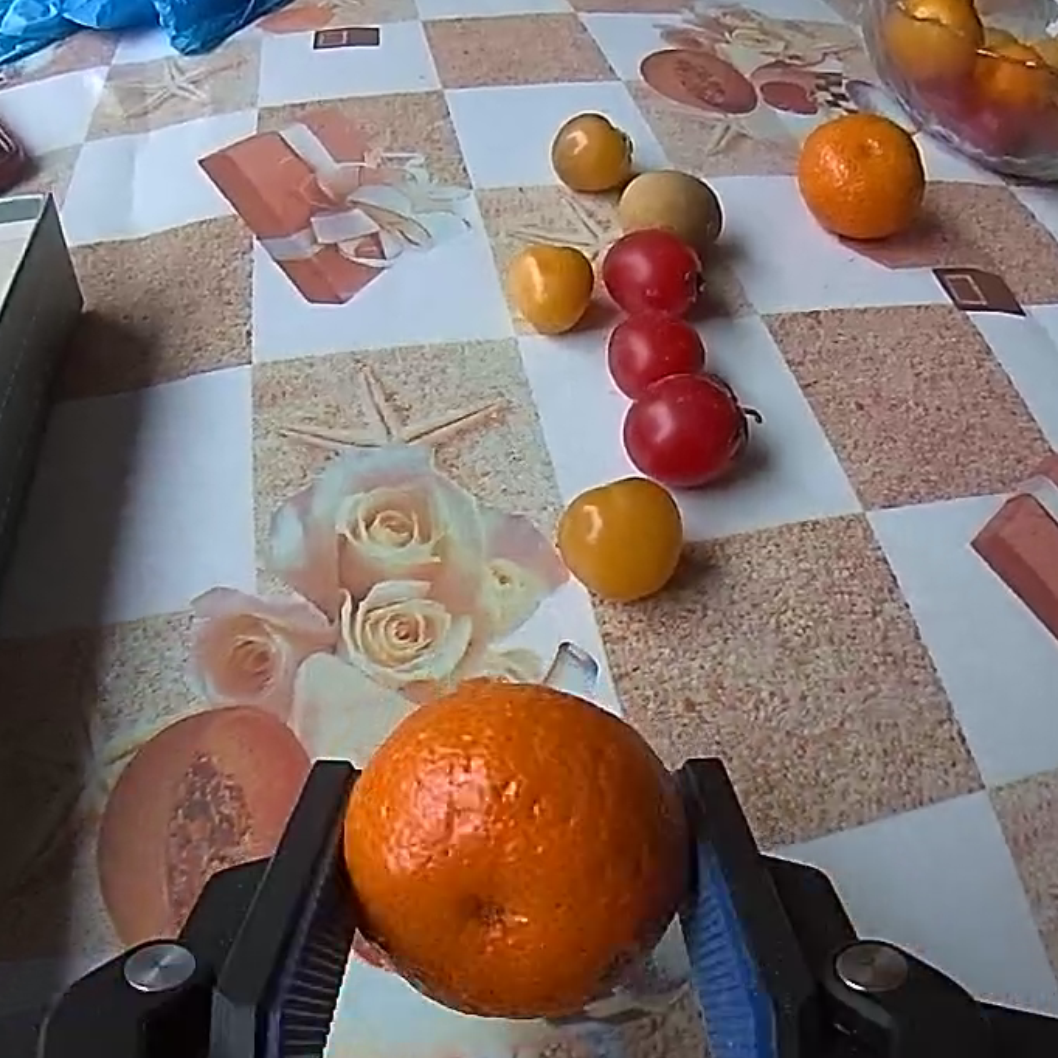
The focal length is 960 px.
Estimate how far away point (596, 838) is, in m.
0.093
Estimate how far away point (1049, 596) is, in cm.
18.8
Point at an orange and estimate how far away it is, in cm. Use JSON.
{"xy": [512, 826], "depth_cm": 9.2}
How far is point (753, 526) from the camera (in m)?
0.196
